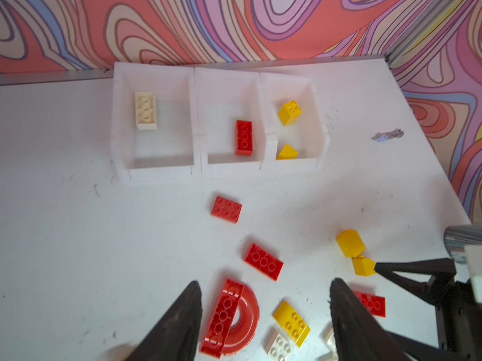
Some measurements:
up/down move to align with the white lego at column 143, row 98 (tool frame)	Up 30 millimeters.
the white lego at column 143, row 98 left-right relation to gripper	Left.
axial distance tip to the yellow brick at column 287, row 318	147 millimeters.
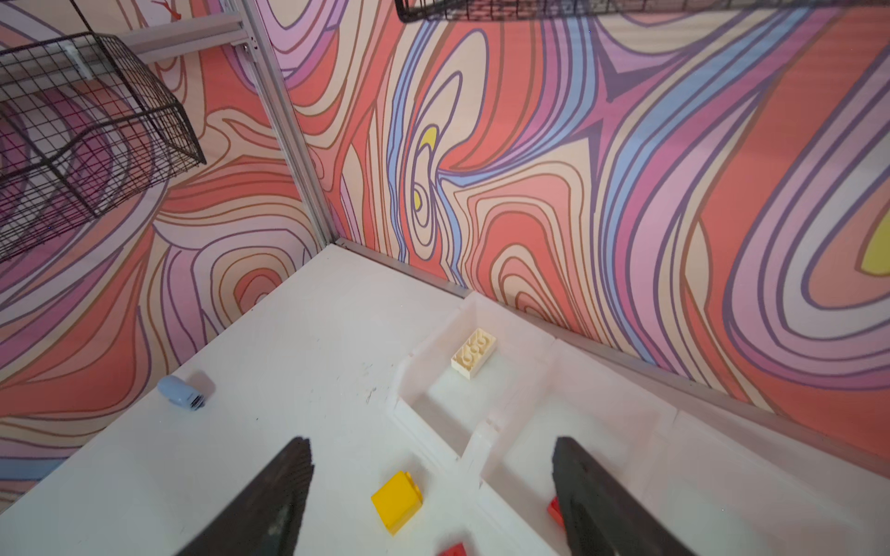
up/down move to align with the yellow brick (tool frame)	Down 242 millimeters.
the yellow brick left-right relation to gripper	Left.
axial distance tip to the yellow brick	125 millimeters.
